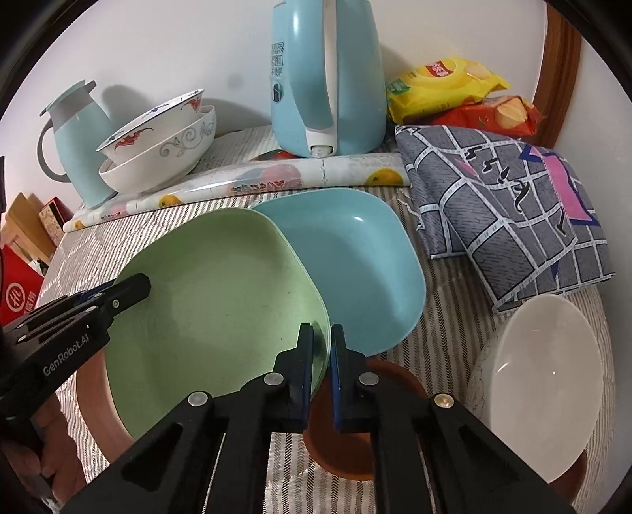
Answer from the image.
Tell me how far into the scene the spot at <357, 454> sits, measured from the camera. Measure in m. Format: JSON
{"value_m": 0.11}

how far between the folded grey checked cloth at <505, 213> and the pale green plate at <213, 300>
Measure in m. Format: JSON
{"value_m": 0.22}

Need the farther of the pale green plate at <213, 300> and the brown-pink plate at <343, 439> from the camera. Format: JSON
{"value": "pale green plate"}

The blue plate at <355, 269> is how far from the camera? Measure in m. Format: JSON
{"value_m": 0.19}

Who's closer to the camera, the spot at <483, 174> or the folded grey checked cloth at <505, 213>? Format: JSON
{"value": "folded grey checked cloth at <505, 213>"}

